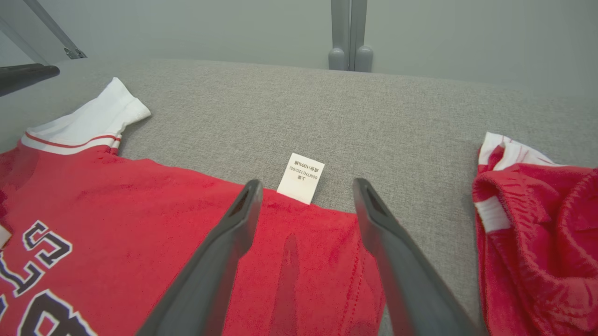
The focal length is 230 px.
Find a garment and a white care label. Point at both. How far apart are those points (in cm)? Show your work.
Garment: pixel (110, 216), depth: about 17.3 cm
White care label: pixel (300, 180), depth: about 16.1 cm
Difference across the image: about 14.9 cm
Depth difference = 17.3 - 16.1 = 1.2 cm
Distance = sqrt(difference across the image^2 + depth difference^2) = sqrt(14.9^2 + 1.2^2) = 14.9 cm
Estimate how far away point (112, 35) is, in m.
0.690
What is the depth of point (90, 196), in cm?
18.5
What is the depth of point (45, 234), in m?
0.170
